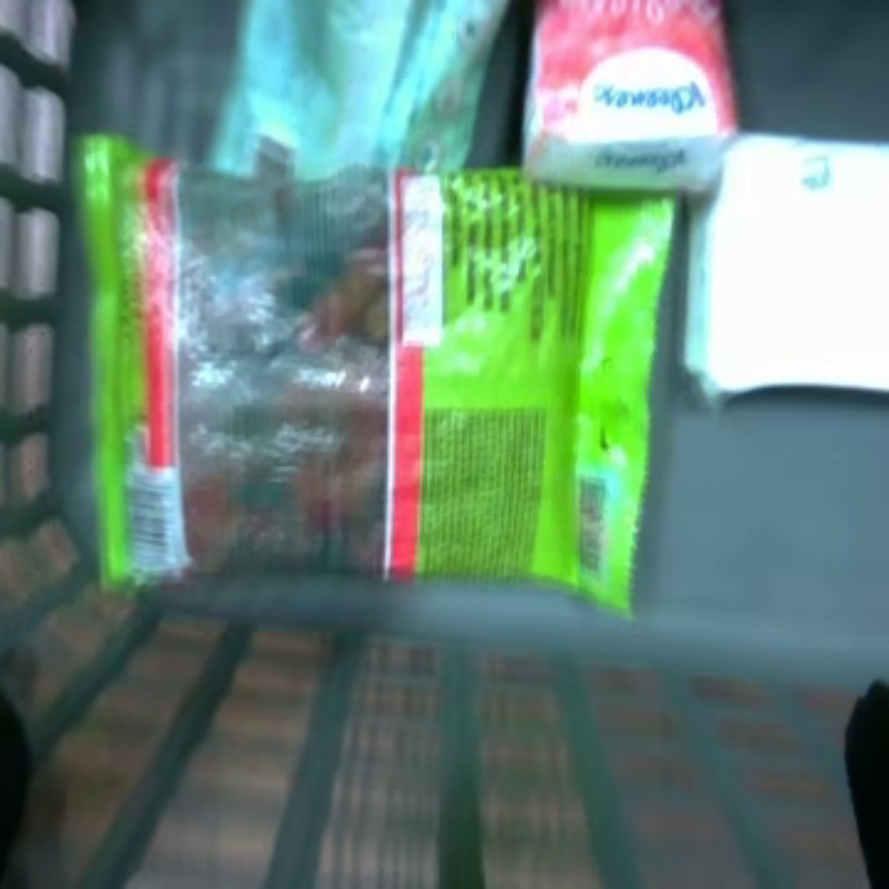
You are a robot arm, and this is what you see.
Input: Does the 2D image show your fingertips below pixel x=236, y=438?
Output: Yes.
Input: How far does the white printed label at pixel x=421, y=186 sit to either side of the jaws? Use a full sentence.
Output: The lateral shift required before the jaws line up with the white printed label at pixel x=421, y=186 is 6mm left.
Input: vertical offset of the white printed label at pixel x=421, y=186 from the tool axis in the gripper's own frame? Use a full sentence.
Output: In the gripper frame, the white printed label at pixel x=421, y=186's up/down displacement from the approach line is 37mm up.
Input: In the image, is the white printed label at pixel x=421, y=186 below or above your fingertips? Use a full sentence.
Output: In the image, the white printed label at pixel x=421, y=186 is above the fingertips.
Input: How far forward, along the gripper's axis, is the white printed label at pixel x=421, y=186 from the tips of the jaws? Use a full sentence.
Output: The fingertips would come level with the white printed label at pixel x=421, y=186 after a forward move of 175mm.
